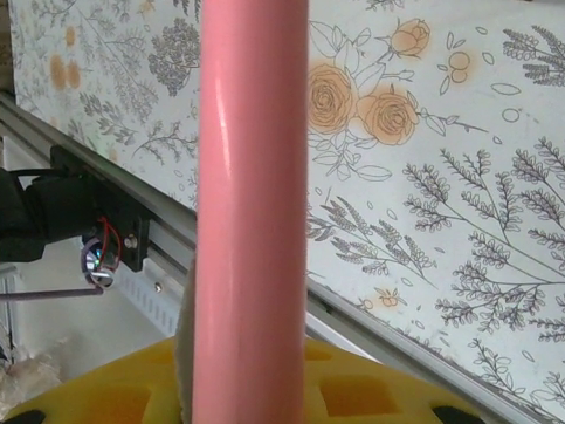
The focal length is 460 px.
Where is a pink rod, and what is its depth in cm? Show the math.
Position in the image: (247, 417)
Edge pixels: (199, 181), (305, 183)
Apparent span = sqrt((305 - 199)^2 + (183 - 181)^2) = 106 px
True span ≈ 1.3 cm
Depth = focal length * true span / apparent span = 460 * 1.3 / 106 = 5.6 cm
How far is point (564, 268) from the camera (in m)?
0.188
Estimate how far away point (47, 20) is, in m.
0.506
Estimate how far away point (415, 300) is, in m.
0.241
